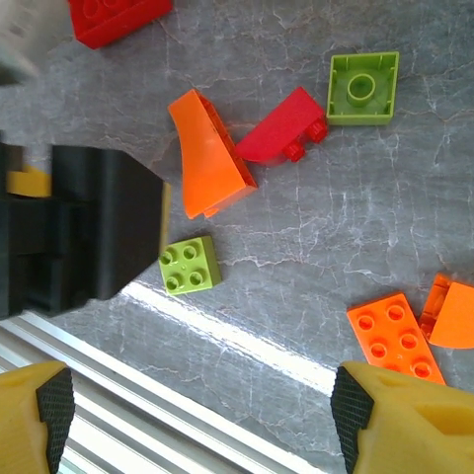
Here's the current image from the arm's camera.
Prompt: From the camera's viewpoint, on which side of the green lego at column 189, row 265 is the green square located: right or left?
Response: right

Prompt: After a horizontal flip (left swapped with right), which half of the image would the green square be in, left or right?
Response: left

